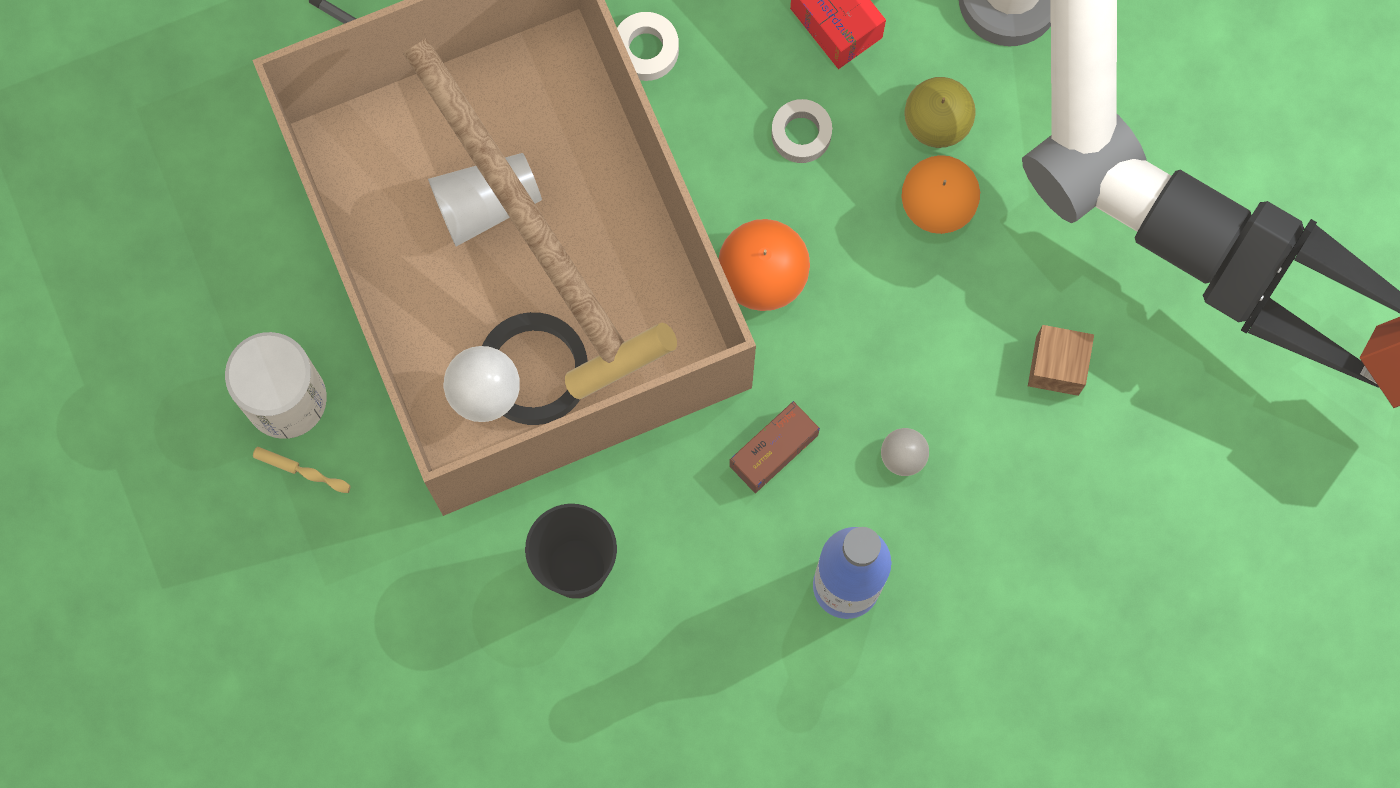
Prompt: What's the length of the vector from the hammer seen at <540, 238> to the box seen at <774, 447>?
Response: 0.9 feet.

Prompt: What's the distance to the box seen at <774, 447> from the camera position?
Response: 7.8 feet.

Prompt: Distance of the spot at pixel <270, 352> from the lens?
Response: 7.6 feet.

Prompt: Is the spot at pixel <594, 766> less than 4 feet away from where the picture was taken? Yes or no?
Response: No.

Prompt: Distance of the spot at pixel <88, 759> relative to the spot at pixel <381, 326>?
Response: 1.5 feet.

